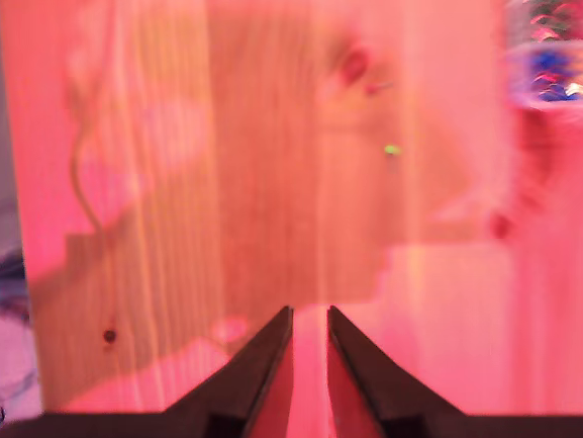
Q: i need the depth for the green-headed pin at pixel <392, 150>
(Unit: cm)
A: 21.3 centimeters
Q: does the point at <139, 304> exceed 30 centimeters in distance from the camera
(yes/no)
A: no
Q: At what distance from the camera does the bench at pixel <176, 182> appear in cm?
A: 20.7 centimeters
